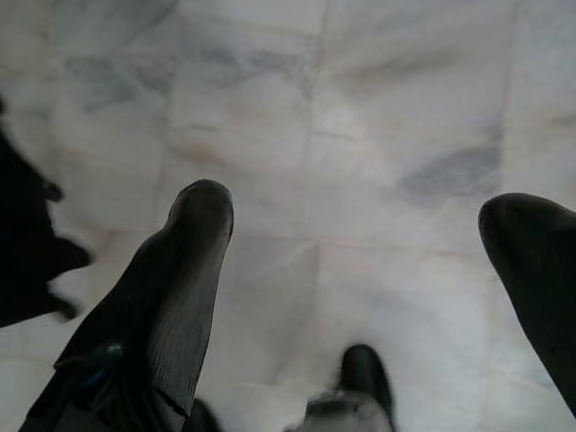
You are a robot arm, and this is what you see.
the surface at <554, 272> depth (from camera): 2.9 in.
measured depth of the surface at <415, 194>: 25.0 in.
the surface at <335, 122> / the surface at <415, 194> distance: 7.1 in.
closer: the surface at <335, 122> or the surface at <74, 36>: The surface at <335, 122>.
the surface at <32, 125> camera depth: 33.0 in.
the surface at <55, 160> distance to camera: 32.6 in.
